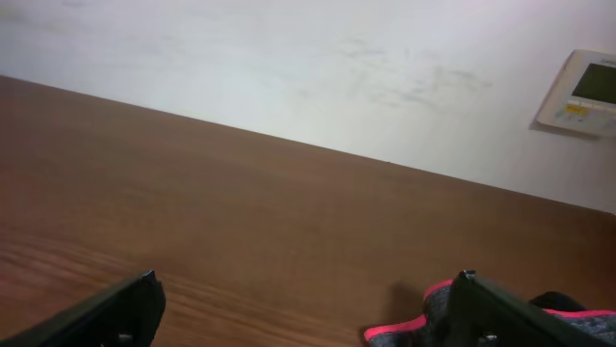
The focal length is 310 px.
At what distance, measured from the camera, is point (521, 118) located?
21.75 inches

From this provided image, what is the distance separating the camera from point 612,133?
0.538 m

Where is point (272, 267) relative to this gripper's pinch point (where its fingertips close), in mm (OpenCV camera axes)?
(-34, 66, 236)

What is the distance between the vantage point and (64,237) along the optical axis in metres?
0.316

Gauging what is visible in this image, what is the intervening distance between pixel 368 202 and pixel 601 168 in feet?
1.524

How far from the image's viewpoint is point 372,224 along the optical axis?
43.3 centimetres

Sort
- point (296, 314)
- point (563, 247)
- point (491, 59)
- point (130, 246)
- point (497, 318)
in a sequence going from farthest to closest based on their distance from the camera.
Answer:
point (491, 59) > point (563, 247) > point (130, 246) > point (296, 314) > point (497, 318)

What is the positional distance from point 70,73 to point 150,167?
1.200 feet

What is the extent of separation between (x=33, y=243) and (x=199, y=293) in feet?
0.572

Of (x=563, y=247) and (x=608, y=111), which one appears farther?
(x=608, y=111)

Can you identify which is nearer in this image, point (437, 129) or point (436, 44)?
point (436, 44)

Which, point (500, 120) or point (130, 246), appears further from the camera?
point (500, 120)

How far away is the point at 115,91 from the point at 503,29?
0.724m

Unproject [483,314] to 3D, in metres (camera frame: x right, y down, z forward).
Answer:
(0.045, 0.036, 0.078)

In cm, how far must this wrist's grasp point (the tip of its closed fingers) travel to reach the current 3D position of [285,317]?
21.1

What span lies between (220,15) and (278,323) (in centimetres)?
50.6

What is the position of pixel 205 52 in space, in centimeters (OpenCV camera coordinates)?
(-18.5, -22.3, 57.9)

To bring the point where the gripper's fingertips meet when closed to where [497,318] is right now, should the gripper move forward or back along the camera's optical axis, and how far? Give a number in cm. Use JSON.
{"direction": "back", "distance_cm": 2.2}

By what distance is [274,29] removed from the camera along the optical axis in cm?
54.4

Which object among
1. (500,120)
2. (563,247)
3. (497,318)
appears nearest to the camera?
(497,318)

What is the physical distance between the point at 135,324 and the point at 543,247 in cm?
55.6

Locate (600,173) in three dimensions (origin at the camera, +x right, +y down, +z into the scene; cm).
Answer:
(55.1, 0.3, 57.8)

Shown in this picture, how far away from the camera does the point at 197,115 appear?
63.7cm

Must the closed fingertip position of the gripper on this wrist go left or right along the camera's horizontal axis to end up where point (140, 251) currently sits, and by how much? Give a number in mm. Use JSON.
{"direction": "left", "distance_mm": 169}

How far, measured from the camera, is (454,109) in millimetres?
562

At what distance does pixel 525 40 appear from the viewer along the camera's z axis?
49.7 cm

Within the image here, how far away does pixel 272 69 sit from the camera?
57.6 cm
